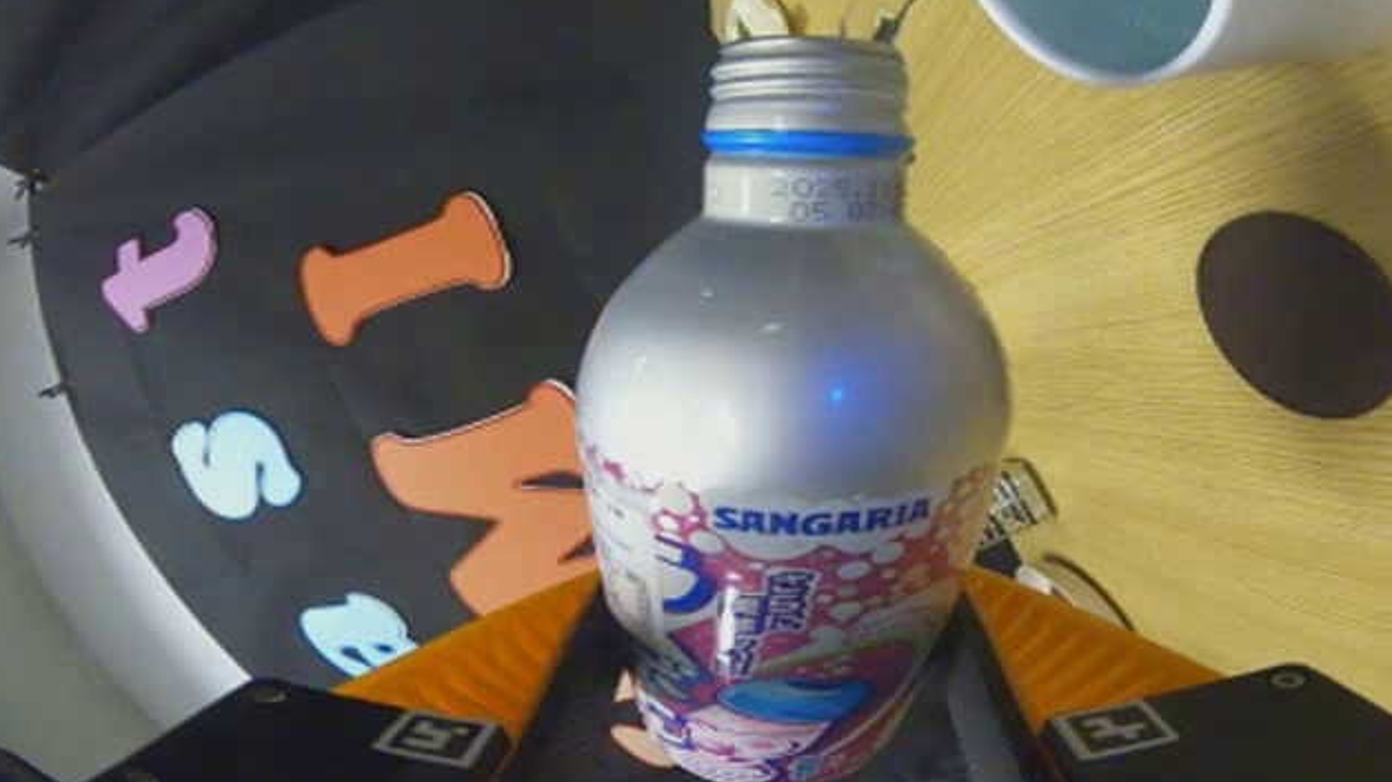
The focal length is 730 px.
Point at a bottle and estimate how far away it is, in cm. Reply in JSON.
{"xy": [789, 374], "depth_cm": 8.0}
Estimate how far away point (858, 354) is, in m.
0.081
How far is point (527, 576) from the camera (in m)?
0.736
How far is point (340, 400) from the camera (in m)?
0.695
